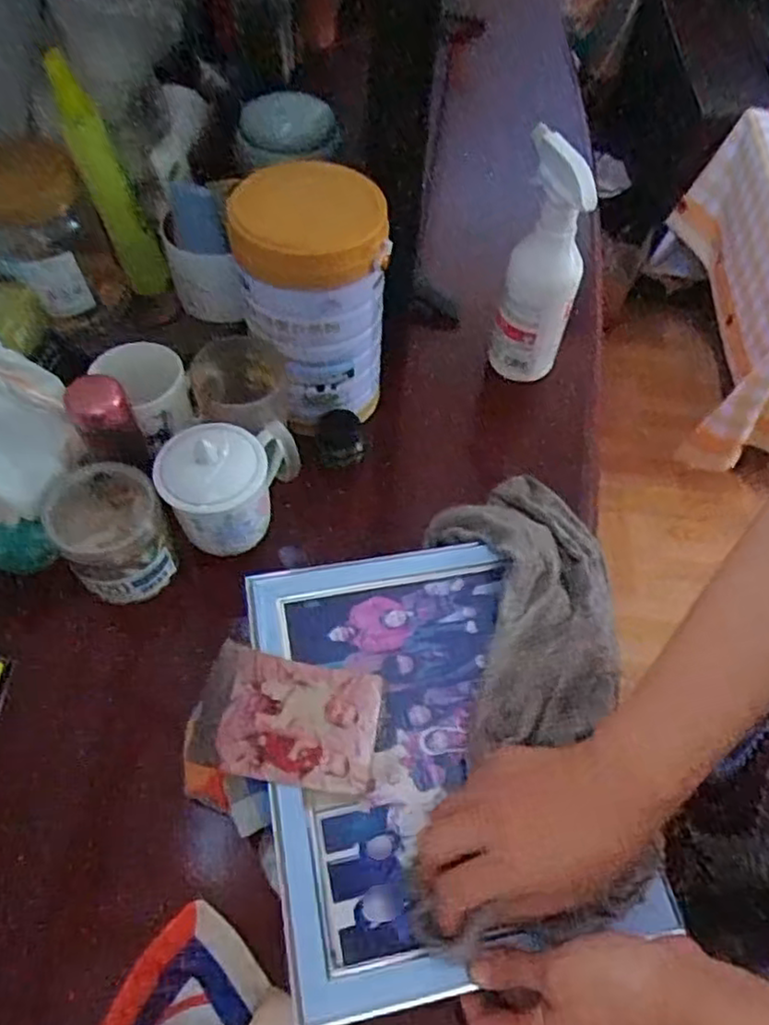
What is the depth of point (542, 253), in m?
0.620
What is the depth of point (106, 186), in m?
0.568
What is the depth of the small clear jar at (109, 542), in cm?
55.5
